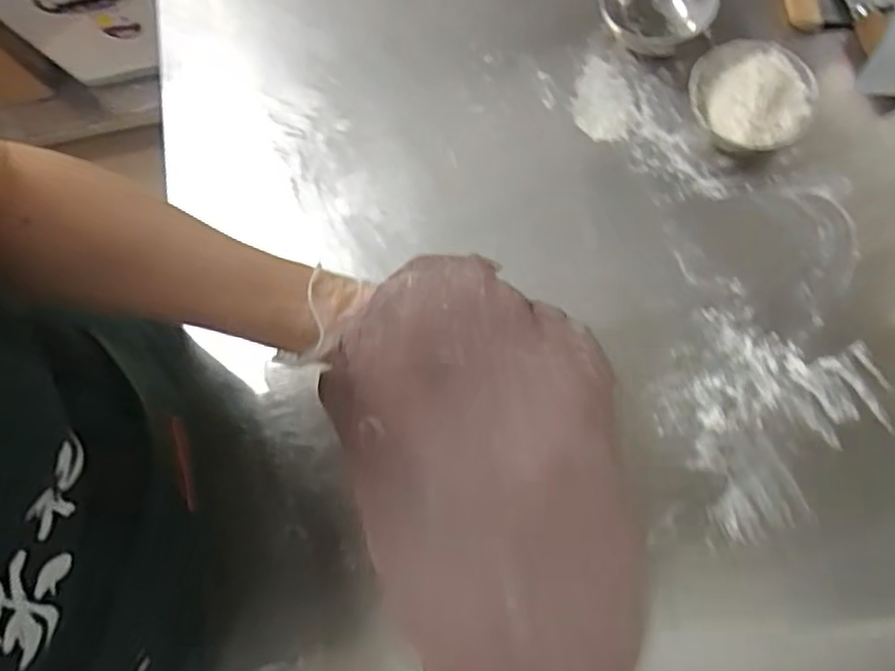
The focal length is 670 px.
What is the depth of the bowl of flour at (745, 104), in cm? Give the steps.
Opposite edges: (688, 96), (818, 96)
Real size ≈ 12.3 cm
Size in pixels = 818 − 688 = 130 px
Distance = focal length × real size / size in pixels = 670 × 12.3 / 130 = 63.4 cm
